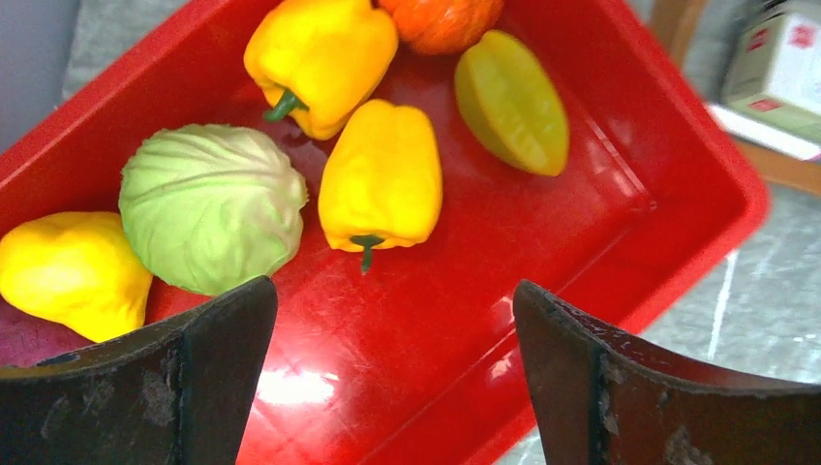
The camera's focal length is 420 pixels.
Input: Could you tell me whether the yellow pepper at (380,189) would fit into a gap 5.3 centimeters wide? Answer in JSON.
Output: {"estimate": false}
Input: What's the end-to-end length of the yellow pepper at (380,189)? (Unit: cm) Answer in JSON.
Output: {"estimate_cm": 10.2}
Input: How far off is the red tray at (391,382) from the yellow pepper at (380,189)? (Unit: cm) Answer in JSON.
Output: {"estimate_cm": 14.9}
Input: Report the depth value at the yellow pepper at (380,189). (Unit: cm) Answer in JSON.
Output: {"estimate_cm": 22.7}
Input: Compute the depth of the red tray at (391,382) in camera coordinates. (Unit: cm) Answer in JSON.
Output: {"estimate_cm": 30.0}
